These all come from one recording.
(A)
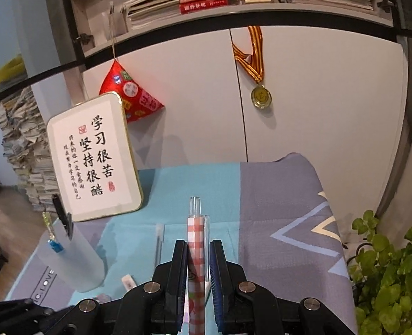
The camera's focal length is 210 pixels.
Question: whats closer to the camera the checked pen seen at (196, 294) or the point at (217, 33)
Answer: The checked pen seen at (196, 294)

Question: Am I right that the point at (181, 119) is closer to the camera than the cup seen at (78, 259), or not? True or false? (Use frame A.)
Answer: False

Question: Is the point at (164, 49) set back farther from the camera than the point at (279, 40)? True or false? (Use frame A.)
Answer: True

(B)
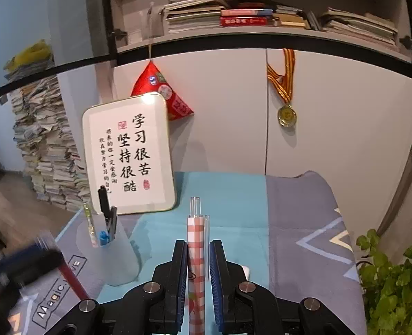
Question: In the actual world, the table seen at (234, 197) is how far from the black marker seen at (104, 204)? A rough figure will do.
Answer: 27 centimeters

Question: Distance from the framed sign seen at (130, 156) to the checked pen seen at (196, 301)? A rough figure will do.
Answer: 36 centimeters

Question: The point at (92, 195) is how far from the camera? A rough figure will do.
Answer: 42 centimeters

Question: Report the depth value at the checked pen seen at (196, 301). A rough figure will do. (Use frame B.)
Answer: 10 centimeters

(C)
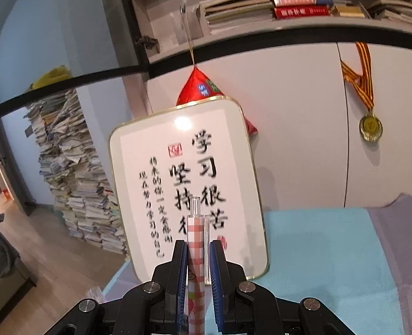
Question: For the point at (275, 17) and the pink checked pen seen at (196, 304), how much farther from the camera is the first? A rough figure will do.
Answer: 32 centimeters

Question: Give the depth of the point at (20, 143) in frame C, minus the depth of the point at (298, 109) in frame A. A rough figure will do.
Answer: 131 centimeters

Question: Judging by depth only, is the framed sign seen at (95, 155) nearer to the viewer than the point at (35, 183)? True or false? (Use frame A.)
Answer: True

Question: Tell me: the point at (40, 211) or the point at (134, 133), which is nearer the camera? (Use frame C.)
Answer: The point at (134, 133)

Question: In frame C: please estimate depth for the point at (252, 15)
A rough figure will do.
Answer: 44 centimeters

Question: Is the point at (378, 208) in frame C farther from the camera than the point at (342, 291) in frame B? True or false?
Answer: True

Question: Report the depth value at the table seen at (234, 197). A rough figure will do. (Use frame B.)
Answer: 45 centimeters

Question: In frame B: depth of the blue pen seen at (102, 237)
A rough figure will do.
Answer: 22 centimeters

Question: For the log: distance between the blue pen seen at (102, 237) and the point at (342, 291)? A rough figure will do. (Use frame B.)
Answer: 34 centimeters

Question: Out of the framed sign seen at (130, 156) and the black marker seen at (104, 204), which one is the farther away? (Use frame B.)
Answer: The framed sign

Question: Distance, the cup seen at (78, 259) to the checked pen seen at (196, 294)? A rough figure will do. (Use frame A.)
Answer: 21 centimeters

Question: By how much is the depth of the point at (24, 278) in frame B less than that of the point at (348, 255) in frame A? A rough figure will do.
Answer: 62 centimeters

